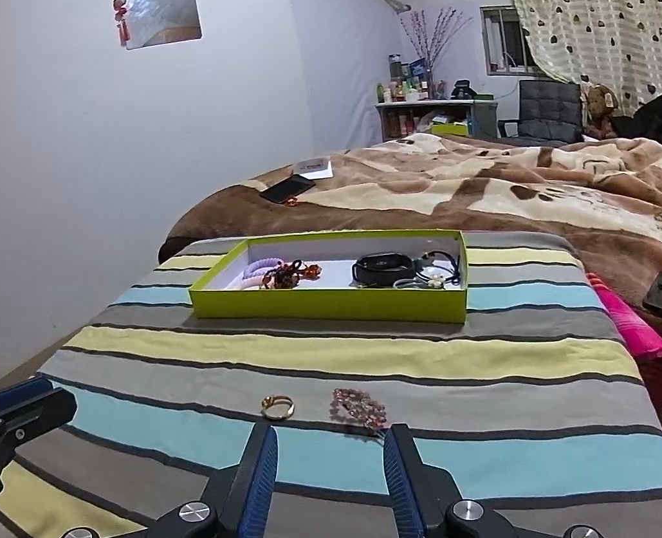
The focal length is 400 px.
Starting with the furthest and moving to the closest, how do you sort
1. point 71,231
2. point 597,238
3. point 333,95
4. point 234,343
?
point 333,95 > point 71,231 > point 597,238 > point 234,343

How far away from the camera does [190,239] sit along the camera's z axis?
1.006 m

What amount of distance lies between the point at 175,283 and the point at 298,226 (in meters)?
0.375

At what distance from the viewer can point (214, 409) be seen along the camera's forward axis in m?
0.271

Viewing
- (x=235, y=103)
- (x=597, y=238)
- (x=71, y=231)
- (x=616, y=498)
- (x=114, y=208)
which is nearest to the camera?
(x=616, y=498)

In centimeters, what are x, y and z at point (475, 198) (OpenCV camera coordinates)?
(34.5, -17.9, 90.8)

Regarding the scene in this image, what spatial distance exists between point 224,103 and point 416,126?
4.765ft

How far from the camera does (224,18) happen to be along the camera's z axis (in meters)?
1.689

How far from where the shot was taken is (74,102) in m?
1.269

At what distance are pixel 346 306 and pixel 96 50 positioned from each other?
5.495 feet

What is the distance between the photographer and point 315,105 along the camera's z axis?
2.263m

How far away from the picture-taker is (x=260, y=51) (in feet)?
6.234

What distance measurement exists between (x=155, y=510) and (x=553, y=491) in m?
0.233

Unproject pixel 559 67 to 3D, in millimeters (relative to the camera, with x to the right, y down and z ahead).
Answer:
(1447, -1377, 2024)

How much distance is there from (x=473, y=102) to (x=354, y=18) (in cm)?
99.5

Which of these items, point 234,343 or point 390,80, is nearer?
point 234,343

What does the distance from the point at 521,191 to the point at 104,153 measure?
4.994 ft

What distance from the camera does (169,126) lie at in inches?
63.69

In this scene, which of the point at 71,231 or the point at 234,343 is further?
the point at 71,231

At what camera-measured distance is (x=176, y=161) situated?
1.682 m

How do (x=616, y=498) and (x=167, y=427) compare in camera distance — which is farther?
(x=167, y=427)

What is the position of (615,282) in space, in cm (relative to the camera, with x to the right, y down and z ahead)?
(42.8, 0.0, 48.8)

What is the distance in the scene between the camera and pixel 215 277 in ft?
1.489
